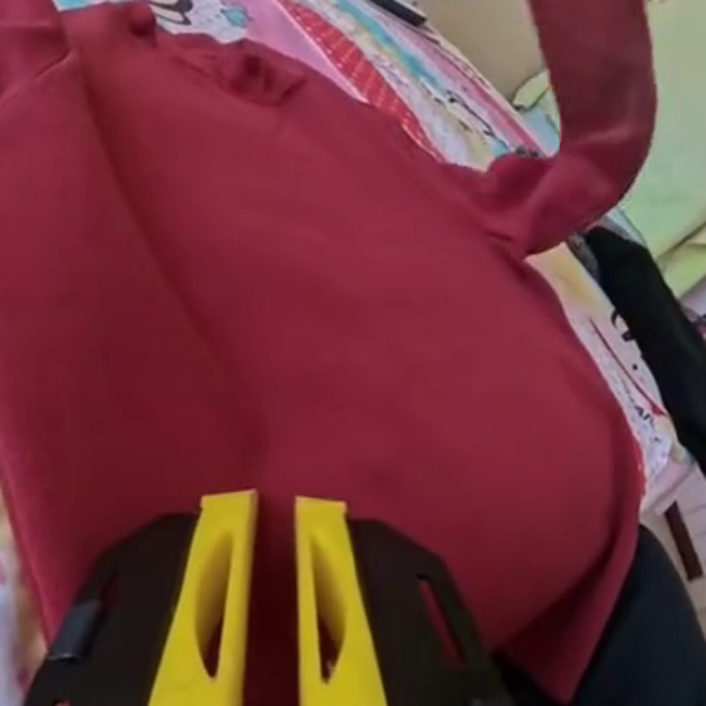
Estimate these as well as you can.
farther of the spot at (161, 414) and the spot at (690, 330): The spot at (690, 330)
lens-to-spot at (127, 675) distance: 6.3 cm
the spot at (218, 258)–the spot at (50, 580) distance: 15.9 cm
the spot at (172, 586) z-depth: 8.4 cm
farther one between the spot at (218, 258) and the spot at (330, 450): The spot at (218, 258)
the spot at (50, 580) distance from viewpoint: 10.4 cm
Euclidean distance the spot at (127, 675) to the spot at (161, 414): 10.1 cm
